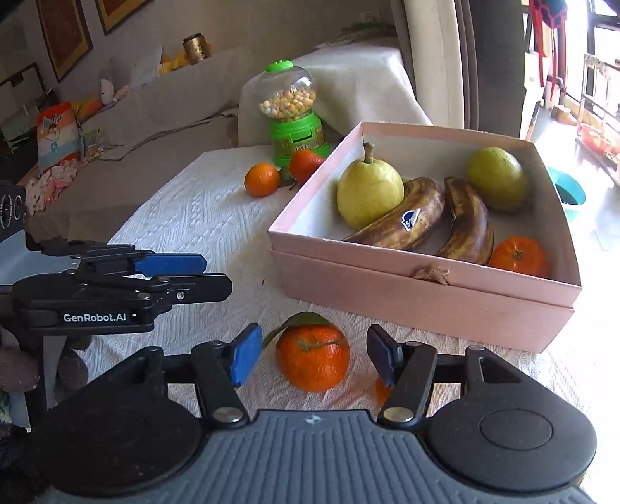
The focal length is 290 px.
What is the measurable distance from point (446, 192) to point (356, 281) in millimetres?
142

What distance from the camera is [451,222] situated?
0.24 m

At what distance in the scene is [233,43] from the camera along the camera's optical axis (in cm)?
103.3

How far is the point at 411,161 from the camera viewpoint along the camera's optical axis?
0.977 ft

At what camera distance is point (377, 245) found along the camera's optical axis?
0.21 metres

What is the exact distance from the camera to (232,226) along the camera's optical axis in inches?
12.57

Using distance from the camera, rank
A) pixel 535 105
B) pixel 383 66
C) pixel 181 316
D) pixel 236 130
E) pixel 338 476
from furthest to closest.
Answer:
pixel 535 105 → pixel 236 130 → pixel 383 66 → pixel 181 316 → pixel 338 476

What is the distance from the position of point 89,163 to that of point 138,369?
1.93m

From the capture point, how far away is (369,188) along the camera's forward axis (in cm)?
23.0

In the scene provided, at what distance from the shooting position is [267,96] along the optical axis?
349 millimetres

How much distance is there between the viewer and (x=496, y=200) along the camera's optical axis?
228 mm

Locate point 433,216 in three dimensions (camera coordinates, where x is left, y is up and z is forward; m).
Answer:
(-0.100, 0.037, 0.223)

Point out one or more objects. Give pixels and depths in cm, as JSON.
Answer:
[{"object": "green fruit", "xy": [498, 178], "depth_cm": 21.7}, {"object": "candy dispenser", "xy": [295, 116], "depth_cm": 35.2}, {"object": "pink box", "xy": [426, 286], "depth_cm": 15.5}, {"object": "cloth-covered block", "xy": [360, 85], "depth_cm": 32.7}, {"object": "leafy mandarin", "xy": [312, 357], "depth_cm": 13.1}, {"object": "pear", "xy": [368, 189], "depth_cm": 23.1}]

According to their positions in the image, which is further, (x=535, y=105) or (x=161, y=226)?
(x=535, y=105)

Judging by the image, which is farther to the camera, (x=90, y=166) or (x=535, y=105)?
(x=90, y=166)

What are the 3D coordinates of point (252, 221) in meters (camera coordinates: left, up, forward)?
(0.068, 0.044, 0.316)

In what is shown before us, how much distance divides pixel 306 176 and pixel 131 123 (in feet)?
4.99

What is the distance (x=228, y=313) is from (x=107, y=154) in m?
1.65
